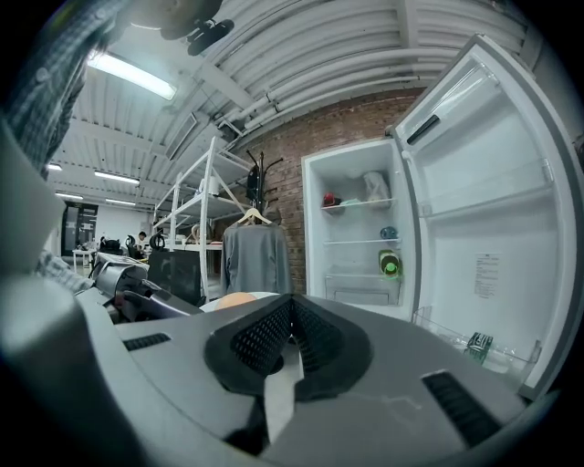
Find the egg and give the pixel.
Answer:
(235, 298)

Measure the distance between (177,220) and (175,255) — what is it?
0.990 metres

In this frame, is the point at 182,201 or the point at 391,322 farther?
the point at 182,201

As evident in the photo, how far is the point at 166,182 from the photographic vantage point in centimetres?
242.0

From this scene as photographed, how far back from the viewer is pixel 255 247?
0.866 m

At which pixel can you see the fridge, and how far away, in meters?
(356,229), 0.916 meters

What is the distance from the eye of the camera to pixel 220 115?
1.432 meters

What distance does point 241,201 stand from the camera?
5.652 ft

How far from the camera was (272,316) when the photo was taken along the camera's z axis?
81 millimetres

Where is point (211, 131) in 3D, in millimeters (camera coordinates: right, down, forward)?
(-1095, -1343, 1476)

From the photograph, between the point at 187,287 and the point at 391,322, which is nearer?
the point at 391,322

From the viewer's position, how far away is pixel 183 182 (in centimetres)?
143.9

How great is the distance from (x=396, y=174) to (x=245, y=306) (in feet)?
2.422

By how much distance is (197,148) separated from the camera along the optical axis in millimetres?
1709

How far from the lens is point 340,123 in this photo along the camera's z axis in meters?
1.086

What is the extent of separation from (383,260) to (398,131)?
1.786 ft

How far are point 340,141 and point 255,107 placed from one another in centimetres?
96.7

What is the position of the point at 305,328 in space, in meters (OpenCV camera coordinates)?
(0.009, 0.070, 0.086)

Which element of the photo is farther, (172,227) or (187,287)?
(172,227)
